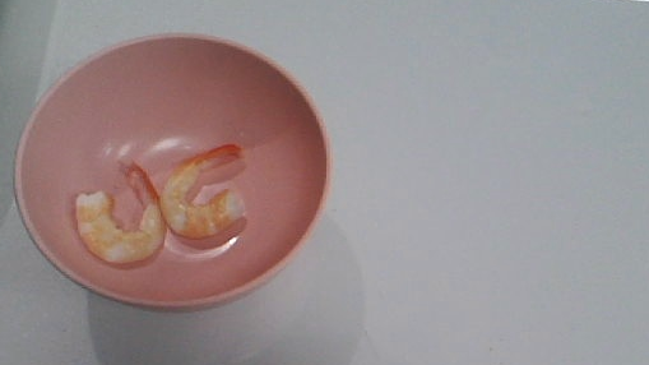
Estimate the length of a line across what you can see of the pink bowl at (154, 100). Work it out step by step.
Real size ≈ 13.2 cm
Edges: (15, 171), (328, 171)
Size in pixels = 328 − 15 = 313 px
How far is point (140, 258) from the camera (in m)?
0.30
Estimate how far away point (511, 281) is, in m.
0.33
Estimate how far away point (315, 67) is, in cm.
36.6
